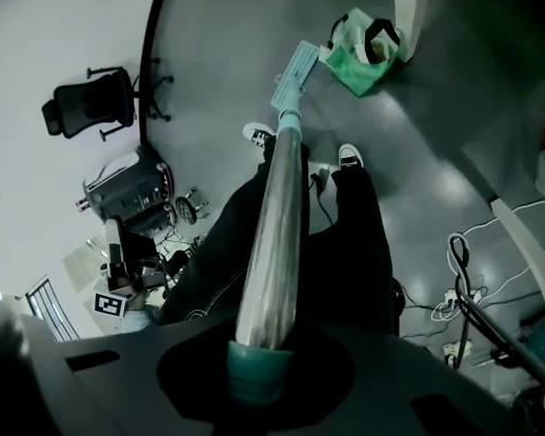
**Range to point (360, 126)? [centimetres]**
60 centimetres

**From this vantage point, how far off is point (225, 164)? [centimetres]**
120 centimetres

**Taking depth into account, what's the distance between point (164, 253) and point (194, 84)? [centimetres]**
267 centimetres

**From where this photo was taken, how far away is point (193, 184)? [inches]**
64 inches

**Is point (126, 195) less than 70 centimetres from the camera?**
No

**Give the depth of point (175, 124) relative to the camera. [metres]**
1.29 metres

